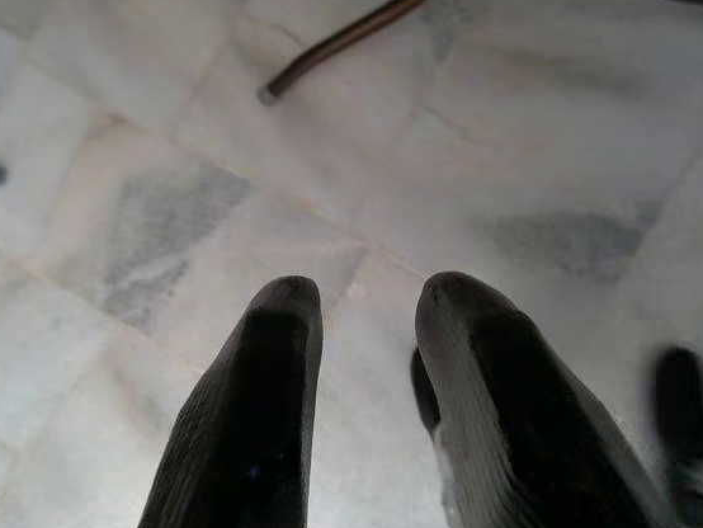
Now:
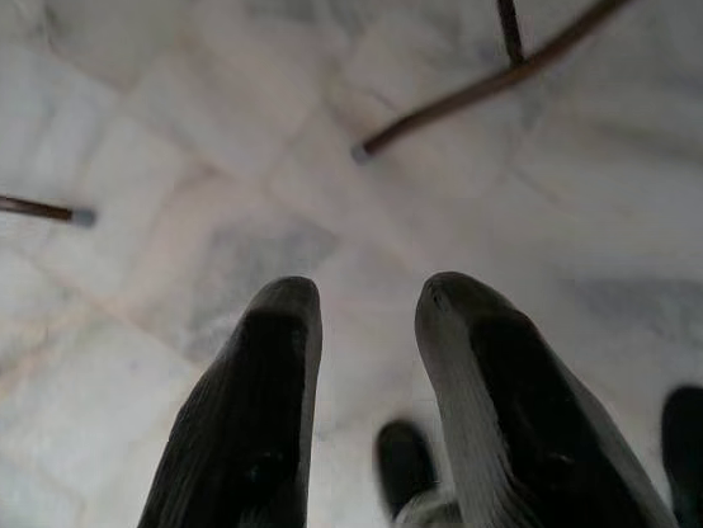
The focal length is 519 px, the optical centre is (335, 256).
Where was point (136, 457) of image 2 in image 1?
[63, 410]
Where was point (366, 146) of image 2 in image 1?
[272, 86]
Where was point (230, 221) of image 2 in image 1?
[140, 172]
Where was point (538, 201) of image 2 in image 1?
[449, 137]
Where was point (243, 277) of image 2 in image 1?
[154, 229]
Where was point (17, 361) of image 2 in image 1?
out of view
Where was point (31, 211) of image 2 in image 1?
out of view
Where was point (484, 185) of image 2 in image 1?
[393, 123]
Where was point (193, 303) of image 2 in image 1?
[107, 258]
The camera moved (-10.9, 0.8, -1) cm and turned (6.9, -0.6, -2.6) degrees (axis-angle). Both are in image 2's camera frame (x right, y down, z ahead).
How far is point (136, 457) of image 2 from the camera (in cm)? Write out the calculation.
In image 1: (63, 410)
Lens distortion: small
Without the rotation = (63, 410) rotated by (-6.9, 0.6, 2.6) degrees = (50, 467)
Disparity in x = 50 - 136 = -86 px
Pixels from centre = 50 - 335 = -285 px
Depth = (focal length * move right - pixels from centre * move ahead) / disparity = (519 * (-10.9) - (-285) * (-1)) / (-86) = (-5657.1 - 285) / (-86) = -5942.1 / (-86) = 69.1 cm
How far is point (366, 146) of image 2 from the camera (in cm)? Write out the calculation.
In image 1: (272, 86)
Lens distortion: small
Without the rotation = (272, 86) rotated by (-6.9, 0.6, 2.6) degrees = (286, 151)
Disparity in x = 286 - 366 = -80 px
Pixels from centre = 286 - 335 = -49 px
Depth = (focal length * move right - pixels from centre * move ahead) / disparity = (519 * (-10.9) - (-49) * (-1)) / (-80) = (-5657.1 - 49) / (-80) = -5706.1 / (-80) = 71.3 cm
